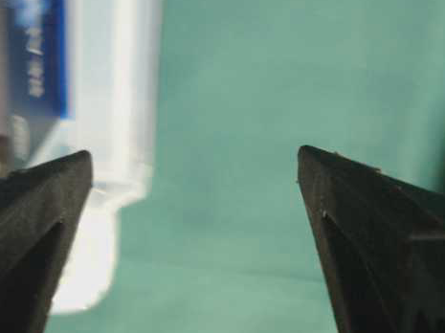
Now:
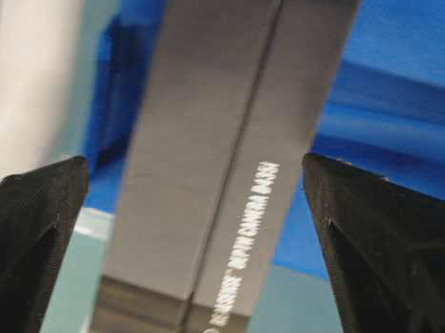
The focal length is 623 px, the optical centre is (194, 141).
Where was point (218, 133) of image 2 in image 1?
out of view
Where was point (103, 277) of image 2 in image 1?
out of view
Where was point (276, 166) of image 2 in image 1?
out of view
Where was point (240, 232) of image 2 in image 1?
out of view
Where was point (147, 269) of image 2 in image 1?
out of view
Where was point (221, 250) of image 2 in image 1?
out of view
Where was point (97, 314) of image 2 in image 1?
out of view
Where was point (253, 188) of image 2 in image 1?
out of view
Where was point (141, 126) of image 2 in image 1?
out of view
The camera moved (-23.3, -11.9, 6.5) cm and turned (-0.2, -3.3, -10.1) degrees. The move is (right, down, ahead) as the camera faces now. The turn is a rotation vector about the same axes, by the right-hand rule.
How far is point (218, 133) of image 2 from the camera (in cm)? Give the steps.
Same point in image 1: out of view, so can't triangulate
Depth by eye ≈ 18.1 cm
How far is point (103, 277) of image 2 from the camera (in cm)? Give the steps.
Same point in image 1: out of view, so can't triangulate
Depth by eye ≈ 20.5 cm
